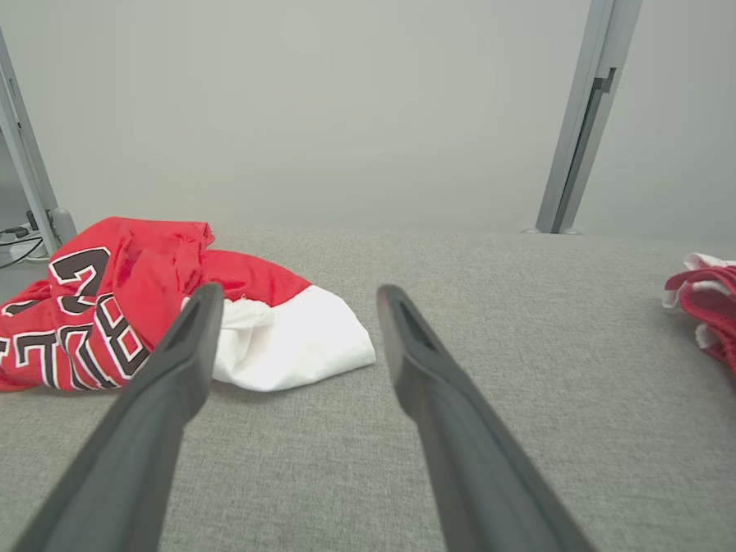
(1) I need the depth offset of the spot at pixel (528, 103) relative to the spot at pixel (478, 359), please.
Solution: ~374 millimeters
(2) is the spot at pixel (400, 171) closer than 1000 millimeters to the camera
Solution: yes
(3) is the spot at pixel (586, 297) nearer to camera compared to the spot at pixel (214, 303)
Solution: no
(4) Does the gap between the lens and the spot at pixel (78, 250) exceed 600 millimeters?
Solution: no
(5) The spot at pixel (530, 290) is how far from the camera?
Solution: ~334 millimeters
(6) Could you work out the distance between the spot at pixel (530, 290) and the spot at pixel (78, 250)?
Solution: ~356 millimeters
